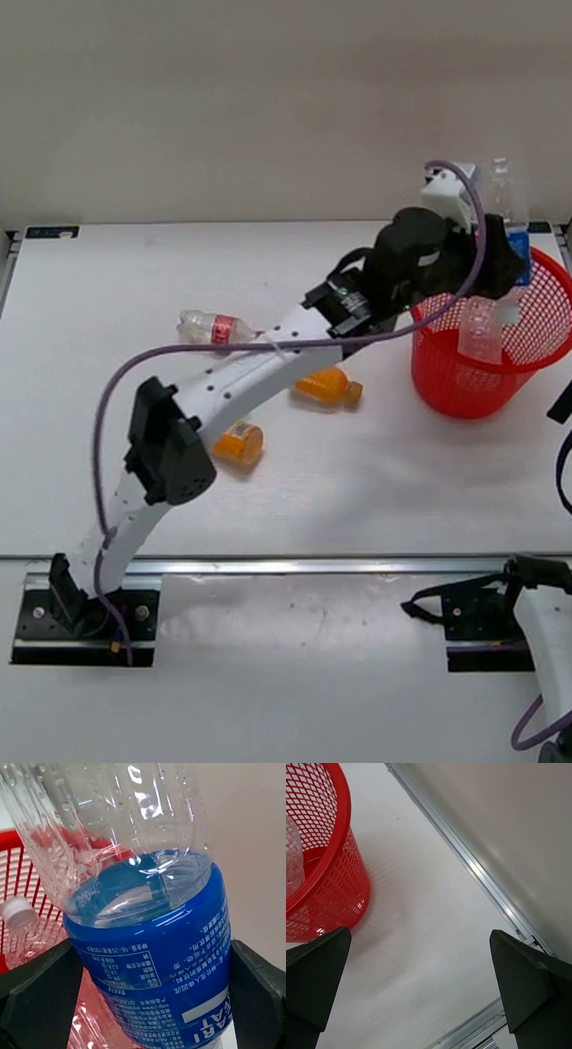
| the blue label seen at (154, 957) from gripper fingertips (cm) | 4 |
